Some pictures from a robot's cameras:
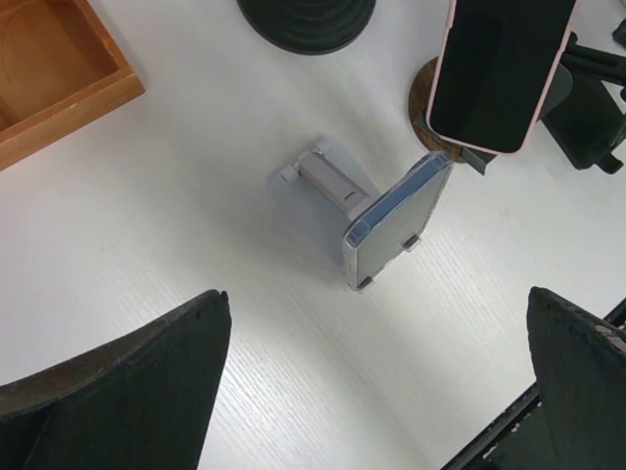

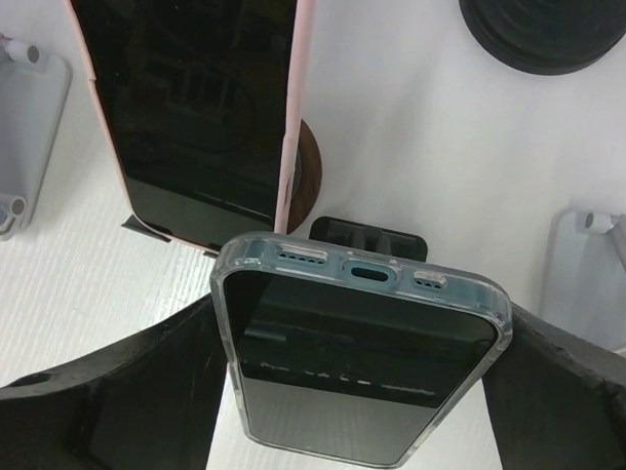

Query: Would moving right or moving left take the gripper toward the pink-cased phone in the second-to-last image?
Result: Right.
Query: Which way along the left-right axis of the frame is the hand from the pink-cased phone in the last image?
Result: Right.
